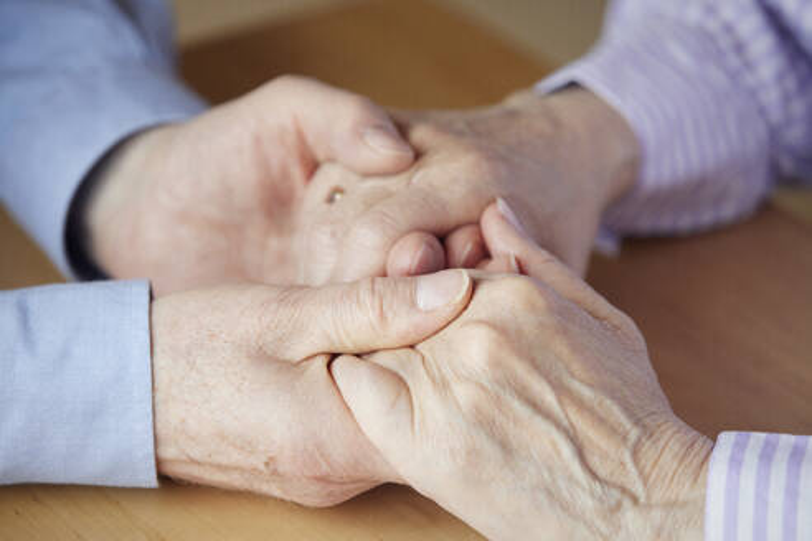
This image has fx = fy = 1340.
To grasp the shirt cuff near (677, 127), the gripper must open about 0.100 m.
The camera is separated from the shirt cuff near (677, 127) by 0.607 m.
